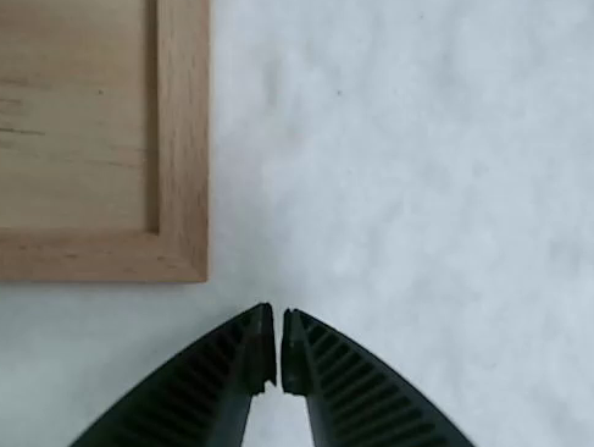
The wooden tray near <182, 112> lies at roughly 11.5 cm from the camera.
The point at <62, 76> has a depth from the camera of 11.5 cm.
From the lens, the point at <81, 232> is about 11.7 cm away.
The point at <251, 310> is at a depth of 11.9 cm.
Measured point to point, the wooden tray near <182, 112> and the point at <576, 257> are 9.5 cm apart.
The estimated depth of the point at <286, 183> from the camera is 12.2 cm.
